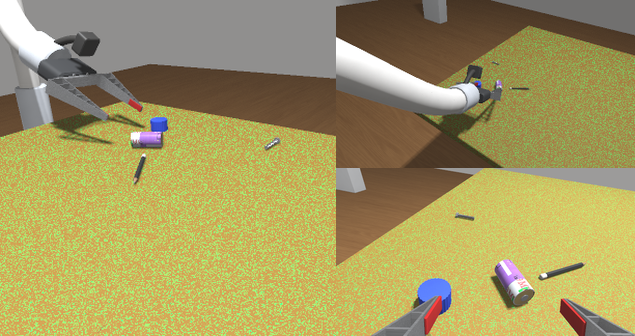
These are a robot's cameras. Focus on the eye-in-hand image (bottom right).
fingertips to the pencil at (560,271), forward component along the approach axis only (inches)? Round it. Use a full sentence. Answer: Measured along the approach axis, the fingertips are short of the pencil at (560,271) by 4 inches.
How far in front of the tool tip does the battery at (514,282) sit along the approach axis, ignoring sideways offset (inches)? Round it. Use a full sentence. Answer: In the gripper's forward direction, the gap from the tips to the battery at (514,282) measures 2 inches.
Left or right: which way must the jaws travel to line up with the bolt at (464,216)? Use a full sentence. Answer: To center on the bolt at (464,216), the arm must translate left.
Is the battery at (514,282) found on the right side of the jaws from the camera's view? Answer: Yes
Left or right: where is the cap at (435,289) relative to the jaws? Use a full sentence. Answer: Compared with the jaws, the cap at (435,289) is off to the left.
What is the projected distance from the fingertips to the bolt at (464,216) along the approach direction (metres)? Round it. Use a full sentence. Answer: Looking down the gripper's axis, the fingertips are behind the bolt at (464,216) by 0.23 metres.
